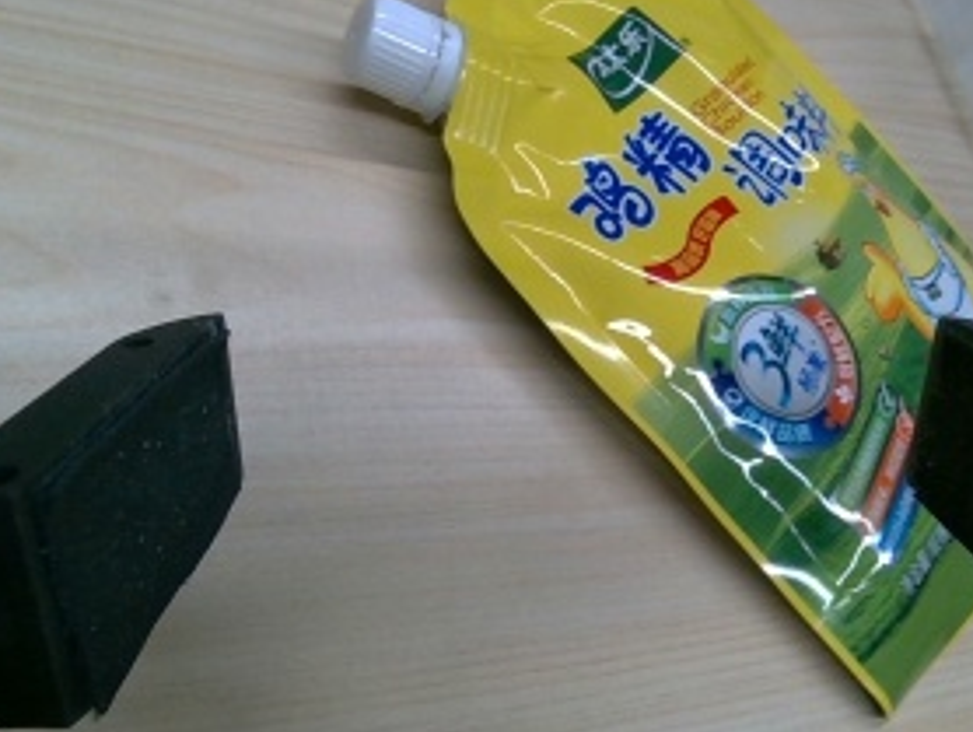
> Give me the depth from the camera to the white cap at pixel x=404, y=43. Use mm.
Around 162 millimetres.
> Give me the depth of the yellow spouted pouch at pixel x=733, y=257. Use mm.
Around 178 millimetres.
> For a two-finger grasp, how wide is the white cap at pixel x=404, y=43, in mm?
Around 25 millimetres.
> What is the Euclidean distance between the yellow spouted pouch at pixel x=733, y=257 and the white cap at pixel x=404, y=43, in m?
Around 0.088 metres.
